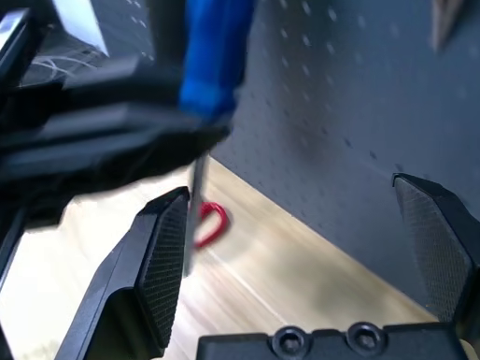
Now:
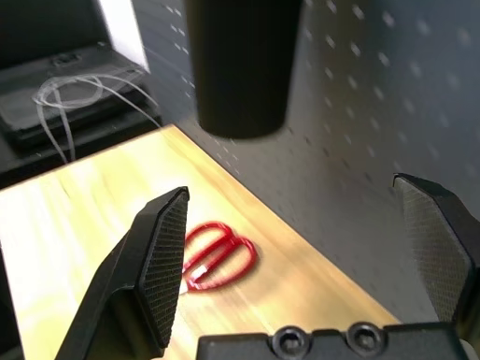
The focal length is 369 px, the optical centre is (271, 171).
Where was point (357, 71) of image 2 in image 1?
[309, 29]
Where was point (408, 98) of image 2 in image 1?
[357, 51]
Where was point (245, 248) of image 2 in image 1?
[215, 213]
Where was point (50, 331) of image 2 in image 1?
[28, 305]
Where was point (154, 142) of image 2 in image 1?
hidden
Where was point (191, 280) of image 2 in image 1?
hidden
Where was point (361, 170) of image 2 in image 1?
[320, 126]
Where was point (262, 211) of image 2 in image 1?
[230, 178]
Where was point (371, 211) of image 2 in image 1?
[331, 165]
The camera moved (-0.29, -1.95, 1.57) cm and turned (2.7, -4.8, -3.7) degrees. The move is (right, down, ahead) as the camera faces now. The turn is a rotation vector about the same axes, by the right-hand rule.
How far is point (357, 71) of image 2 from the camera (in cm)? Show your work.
Match in image 1: (309, 29)
Lens distortion: small
Without the rotation = (309, 29) rotated by (-2.7, 4.8, 3.7) degrees = (348, 51)
Shift in y = 51 - 71 = -20 px
Pixels from centre = 51 - 171 = -120 px
Depth = (focal length * move down - pixels from centre * move ahead) / shift = (369 * (-1.95) - (-120) * 1.57) / (-20) = (-719.55 - (-188.4)) / (-20) = -531.15 / (-20) = 26.6 cm
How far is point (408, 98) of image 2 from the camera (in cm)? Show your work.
Match in image 1: (357, 51)
Lens distortion: small
Without the rotation = (357, 51) rotated by (-2.7, 4.8, 3.7) degrees = (396, 74)
Shift in y = 74 - 98 = -24 px
Pixels from centre = 74 - 171 = -97 px
Depth = (focal length * move down - pixels from centre * move ahead) / shift = (369 * (-1.95) - (-97) * 1.57) / (-24) = (-719.55 - (-152.29)) / (-24) = -567.26 / (-24) = 23.6 cm
